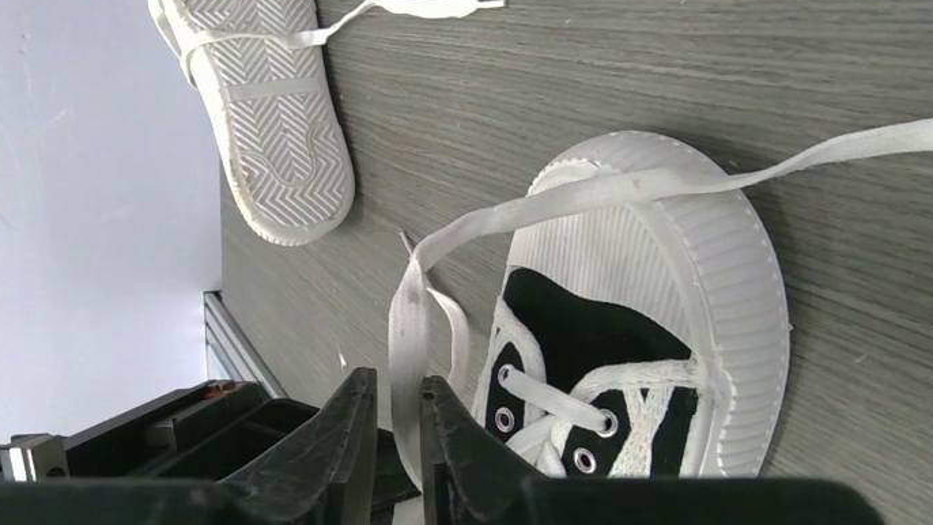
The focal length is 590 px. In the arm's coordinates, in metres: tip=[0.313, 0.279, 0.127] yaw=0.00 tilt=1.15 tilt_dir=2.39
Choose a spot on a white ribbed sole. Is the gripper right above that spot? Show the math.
White ribbed sole: pixel (711, 248)
Going straight down, the gripper lands at: (589, 343)
Offset right in the picture: about 0.031 m
Offset up in the picture: about 0.032 m
Picture right, in the arm's axes = (cos(yaw), sin(yaw)) = (cos(0.00), sin(0.00)) = (1.000, 0.000)
Picture up, in the arm's axes = (-sin(yaw), cos(yaw)) = (0.000, 1.000)
Move = offset right * picture right + offset up * picture up = 0.031 * (1.000, 0.000) + 0.032 * (0.000, 1.000) = (0.031, 0.032) m
New position = tip + move = (0.313, 0.279) + (0.031, 0.032) = (0.344, 0.311) m
Length of the move = sqrt(0.031^2 + 0.032^2) = 0.045 m
Lined up (within 0.02 m)? 0.045 >= 0.02, so no
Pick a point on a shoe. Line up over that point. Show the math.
Shoe: pixel (238, 30)
Going straight down, the gripper lands at: (589, 343)
Offset right in the picture: about -0.272 m
Offset up in the picture: about 0.145 m
Picture right, in the arm's axes = (cos(yaw), sin(yaw)) = (cos(0.00), sin(0.00)) = (1.000, 0.000)
Picture up, in the arm's axes = (-sin(yaw), cos(yaw)) = (0.000, 1.000)
Move = offset right * picture right + offset up * picture up = -0.272 * (1.000, 0.000) + 0.145 * (0.000, 1.000) = (-0.272, 0.145) m
New position = tip + move = (0.313, 0.279) + (-0.272, 0.145) = (0.041, 0.424) m
Length of the move = sqrt((-0.272)^2 + 0.145^2) = 0.308 m
Lined up already (within 0.02 m)? 0.308 >= 0.02, so no
